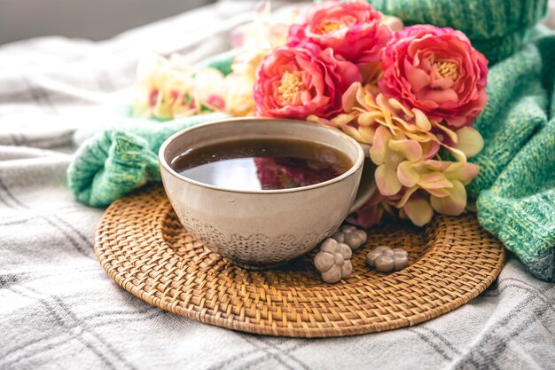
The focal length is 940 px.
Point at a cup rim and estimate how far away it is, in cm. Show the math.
Pixel: (261, 192)
Endpoints: (158, 154), (363, 161)
Size in the image = sqrt((363 - 158)^2 + (161 - 154)^2) = 205 px
Physical size ≈ 13.1 cm
Depth = focal length * physical size / size in the image = 940 * 13.1 / 205 = 60.1 cm
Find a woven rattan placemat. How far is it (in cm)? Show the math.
Pixel: (297, 283)
Endpoints: (102, 265), (488, 283)
Size in the image = sqrt((488 - 102)^2 + (283 - 265)^2) = 386 px
Physical size ≈ 24.8 cm
Depth = focal length * physical size / size in the image = 940 * 24.8 / 386 = 60.4 cm
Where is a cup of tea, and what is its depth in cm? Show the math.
Pixel: (261, 185)
Endpoints: (164, 184), (373, 187)
Size in the image = sqrt((373 - 164)^2 + (187 - 184)^2) = 209 px
Physical size ≈ 13.4 cm
Depth = focal length * physical size / size in the image = 940 * 13.4 / 209 = 60.3 cm
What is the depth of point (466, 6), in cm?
72.4
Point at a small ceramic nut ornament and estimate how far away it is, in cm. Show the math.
Pixel: (333, 261)
Endpoints: (330, 238), (336, 281)
Size in the image = sqrt((336 - 330)^2 + (281 - 238)^2) = 43 px
Physical size ≈ 2.9 cm
Depth = focal length * physical size / size in the image = 940 * 2.9 / 43 = 63.4 cm
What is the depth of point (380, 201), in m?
0.675
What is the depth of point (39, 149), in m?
0.794
